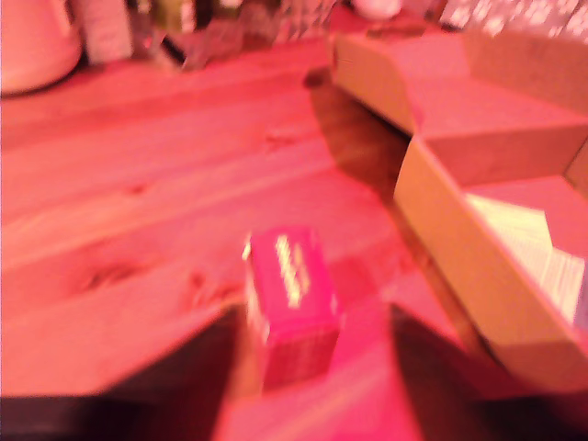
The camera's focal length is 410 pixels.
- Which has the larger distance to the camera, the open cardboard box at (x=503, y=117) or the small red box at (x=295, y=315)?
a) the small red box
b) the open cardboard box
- b
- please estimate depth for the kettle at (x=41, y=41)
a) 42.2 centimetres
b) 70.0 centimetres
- a
